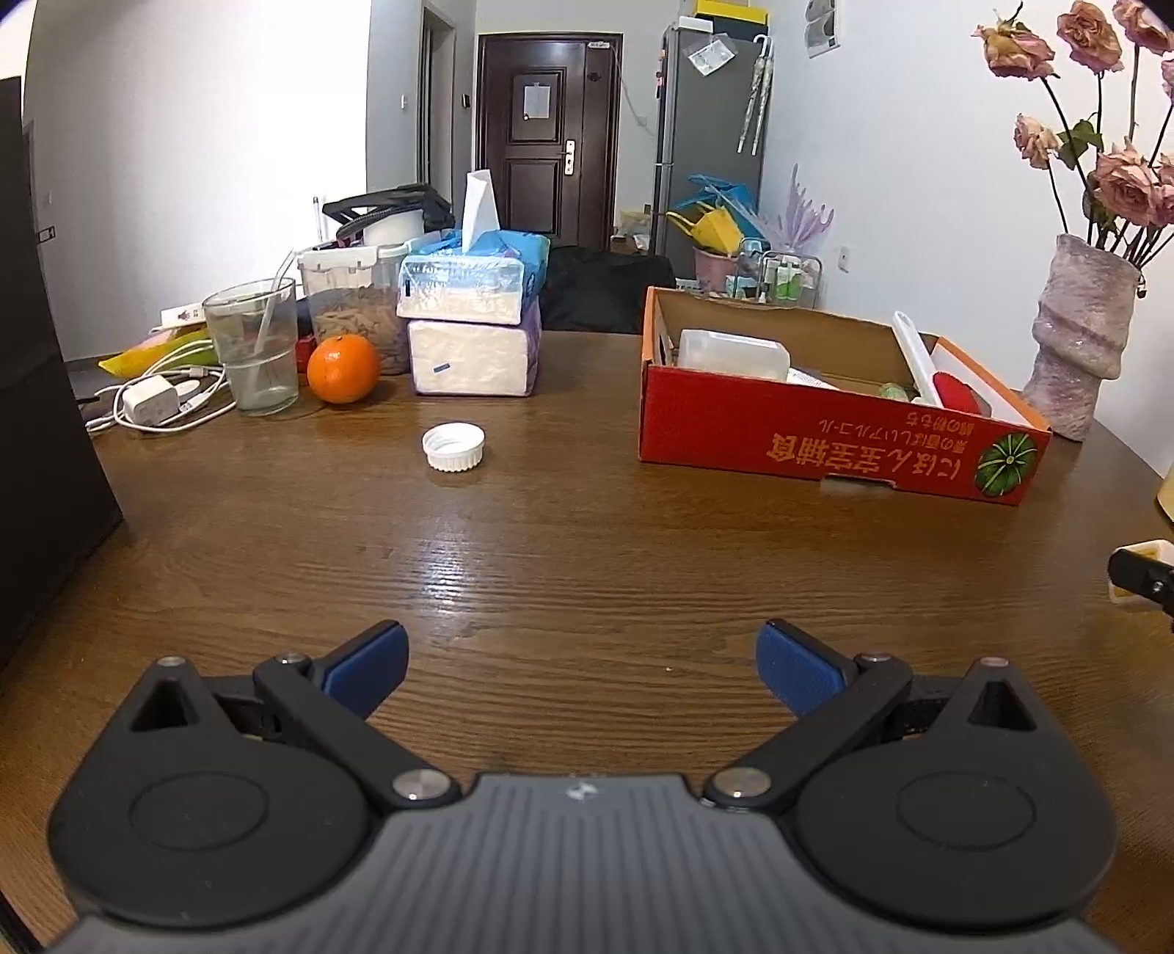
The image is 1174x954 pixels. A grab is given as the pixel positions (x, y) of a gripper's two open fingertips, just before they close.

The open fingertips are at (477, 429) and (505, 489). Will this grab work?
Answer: No

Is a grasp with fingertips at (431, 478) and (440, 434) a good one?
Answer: Yes

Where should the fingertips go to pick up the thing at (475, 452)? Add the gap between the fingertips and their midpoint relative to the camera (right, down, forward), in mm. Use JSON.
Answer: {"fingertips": [[410, 458], [499, 449]], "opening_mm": 60, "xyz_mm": [-86, -24, 360]}

